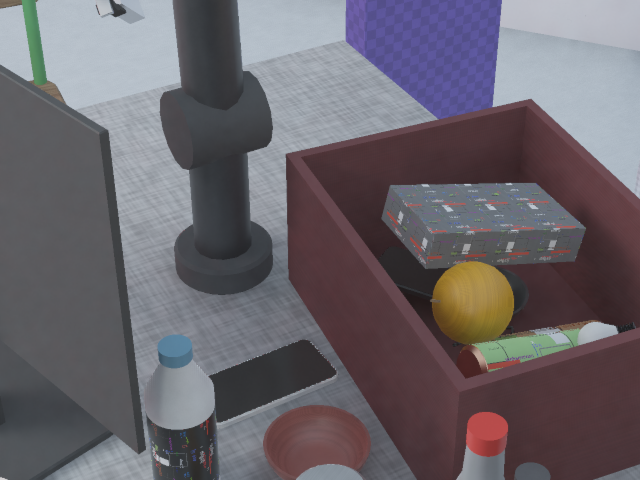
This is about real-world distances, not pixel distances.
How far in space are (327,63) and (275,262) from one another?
48.3cm

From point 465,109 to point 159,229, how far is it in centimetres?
173.8

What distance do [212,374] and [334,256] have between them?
0.179 meters

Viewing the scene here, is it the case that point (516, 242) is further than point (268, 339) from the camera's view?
No

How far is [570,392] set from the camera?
1.132m

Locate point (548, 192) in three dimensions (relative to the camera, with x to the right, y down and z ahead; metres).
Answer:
(0.258, -0.054, 1.450)

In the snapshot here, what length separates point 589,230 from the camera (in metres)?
1.384

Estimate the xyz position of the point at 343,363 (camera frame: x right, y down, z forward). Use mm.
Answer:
(25, 130, 1352)

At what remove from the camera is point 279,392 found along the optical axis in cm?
130.8

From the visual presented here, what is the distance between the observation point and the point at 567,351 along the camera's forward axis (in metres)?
1.113

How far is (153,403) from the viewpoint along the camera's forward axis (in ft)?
3.694

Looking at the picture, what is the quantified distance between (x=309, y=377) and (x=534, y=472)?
0.306 m

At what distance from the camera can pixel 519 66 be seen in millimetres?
3775

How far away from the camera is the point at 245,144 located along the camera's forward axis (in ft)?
4.457

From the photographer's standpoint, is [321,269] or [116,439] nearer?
[116,439]

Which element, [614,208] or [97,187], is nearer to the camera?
[97,187]

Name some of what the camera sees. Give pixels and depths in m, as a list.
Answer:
- box (481,224): 1.256 m
- bottle (181,415): 1.121 m

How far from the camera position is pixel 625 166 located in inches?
131.60
